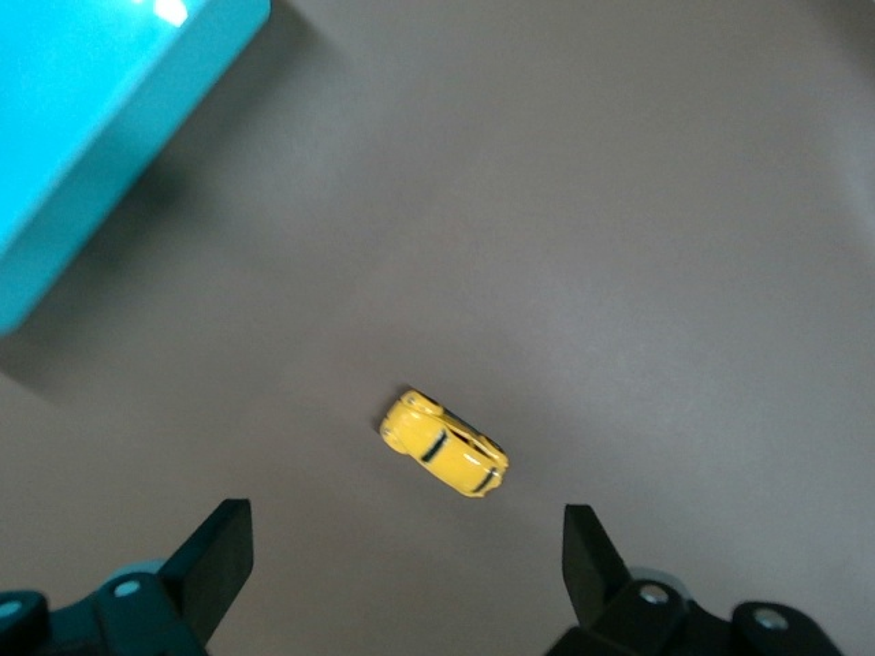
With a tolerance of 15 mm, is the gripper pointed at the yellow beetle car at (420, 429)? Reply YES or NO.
NO
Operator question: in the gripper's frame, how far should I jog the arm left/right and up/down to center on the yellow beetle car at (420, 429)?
6 mm left; 31 mm down
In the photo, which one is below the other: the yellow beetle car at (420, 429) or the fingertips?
the fingertips
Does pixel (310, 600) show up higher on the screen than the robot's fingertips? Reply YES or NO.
NO
